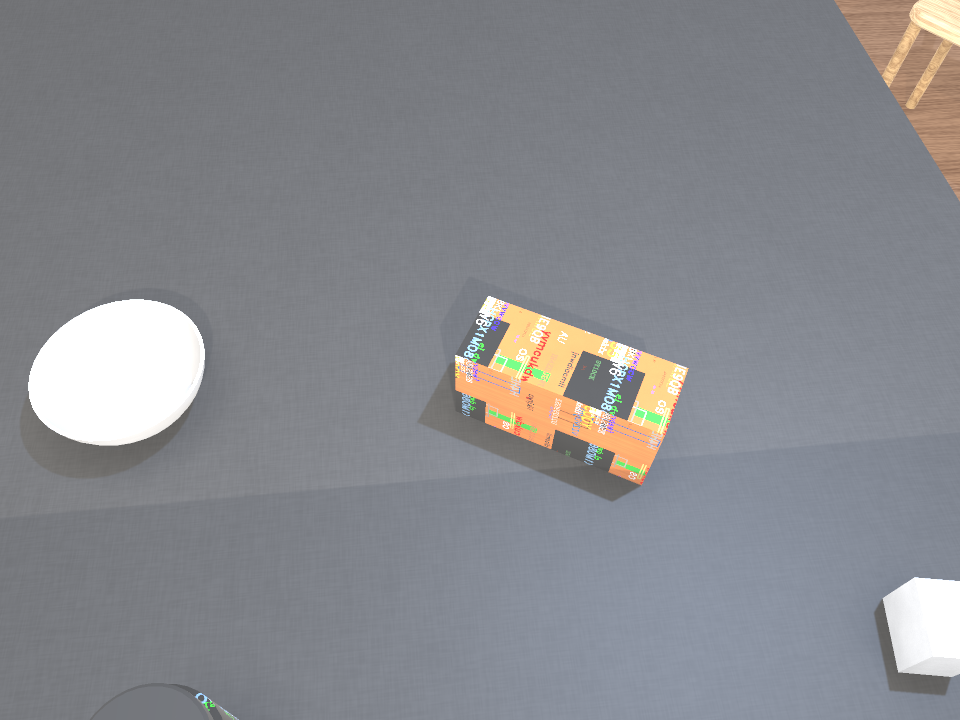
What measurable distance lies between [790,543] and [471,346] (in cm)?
29.3

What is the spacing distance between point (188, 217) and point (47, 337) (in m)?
0.177

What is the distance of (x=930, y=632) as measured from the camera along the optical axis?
0.518m

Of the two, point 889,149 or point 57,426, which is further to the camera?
point 889,149

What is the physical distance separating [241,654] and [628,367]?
35.0 cm

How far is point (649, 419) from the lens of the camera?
1.843 feet

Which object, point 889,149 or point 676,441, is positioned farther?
point 889,149

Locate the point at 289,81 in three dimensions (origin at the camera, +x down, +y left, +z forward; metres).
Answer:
(-0.325, 0.222, 0.903)

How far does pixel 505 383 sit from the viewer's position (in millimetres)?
592

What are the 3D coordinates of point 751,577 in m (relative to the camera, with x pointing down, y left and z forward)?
(0.165, -0.206, 0.588)

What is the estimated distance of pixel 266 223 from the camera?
778mm

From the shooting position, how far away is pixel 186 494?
61.5 cm

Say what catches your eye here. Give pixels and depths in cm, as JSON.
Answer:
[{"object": "block", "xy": [925, 626], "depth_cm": 52.2}, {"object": "bowl", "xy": [118, 373], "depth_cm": 67.1}]

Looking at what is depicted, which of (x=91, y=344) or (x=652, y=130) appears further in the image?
(x=652, y=130)

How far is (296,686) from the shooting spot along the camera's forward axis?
1.766 feet

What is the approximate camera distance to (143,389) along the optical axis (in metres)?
0.663

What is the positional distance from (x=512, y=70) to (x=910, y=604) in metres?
0.694

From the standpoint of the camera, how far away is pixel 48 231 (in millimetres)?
766
